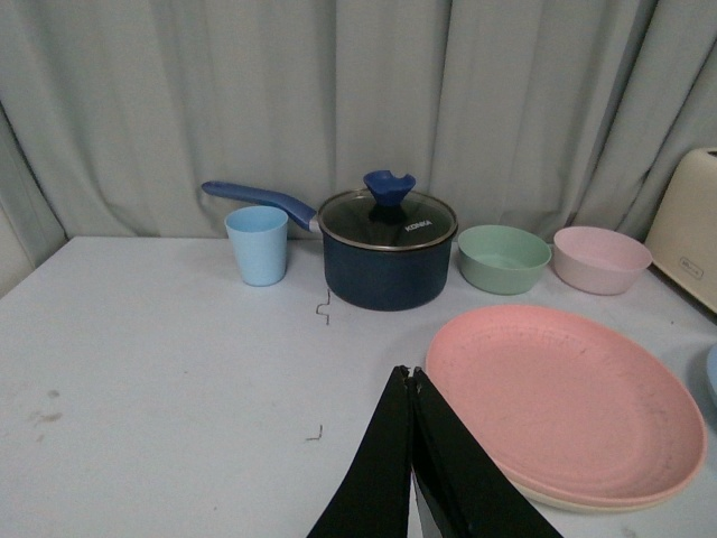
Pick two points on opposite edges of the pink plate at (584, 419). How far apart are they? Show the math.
True size ~ 22.4 cm
Edges: (475, 311), (664, 499)
Apparent size = sqrt((664 - 475)**2 + (499 - 311)**2) = 267 px
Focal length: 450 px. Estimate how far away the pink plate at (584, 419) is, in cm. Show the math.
Distance from the camera = focal length * true size / apparent size = 450 * 22.4 / 267 = 37.8 cm
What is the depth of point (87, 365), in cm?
44.7
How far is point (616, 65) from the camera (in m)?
0.512
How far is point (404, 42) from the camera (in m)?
0.492
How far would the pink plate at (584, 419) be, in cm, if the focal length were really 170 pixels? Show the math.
Distance from the camera = focal length * true size / apparent size = 170 * 22.4 / 267 = 14.3 cm
